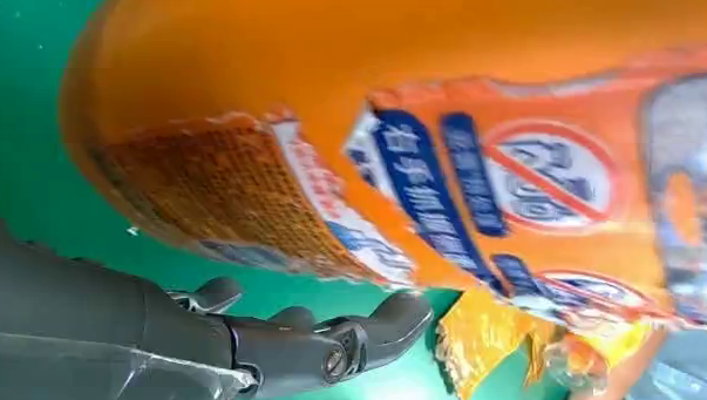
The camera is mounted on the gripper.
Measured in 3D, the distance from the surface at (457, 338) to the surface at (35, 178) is 13.6 in.
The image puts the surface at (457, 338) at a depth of 16.9 in.
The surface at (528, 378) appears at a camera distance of 22.7 in.
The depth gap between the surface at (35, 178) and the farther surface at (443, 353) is 9.6 in.
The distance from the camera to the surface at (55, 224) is 7.5 in.
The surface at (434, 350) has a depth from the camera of 16.6 in.
